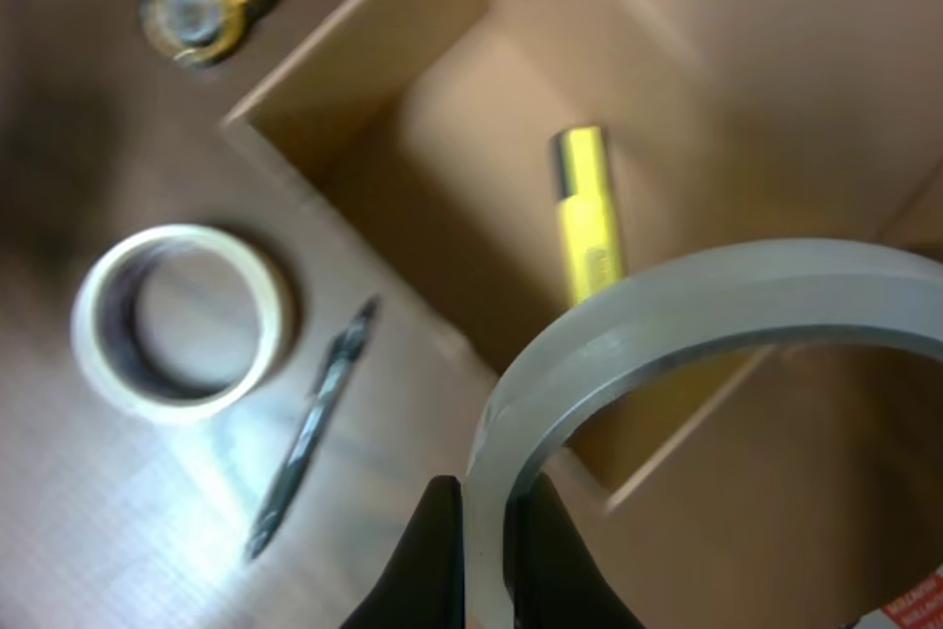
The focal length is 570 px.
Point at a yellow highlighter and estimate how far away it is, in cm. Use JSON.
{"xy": [587, 217], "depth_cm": 28.3}
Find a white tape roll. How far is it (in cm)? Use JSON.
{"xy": [168, 402], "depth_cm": 26.6}
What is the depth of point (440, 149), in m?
0.293
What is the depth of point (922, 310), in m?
0.070
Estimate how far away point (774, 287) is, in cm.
7.1
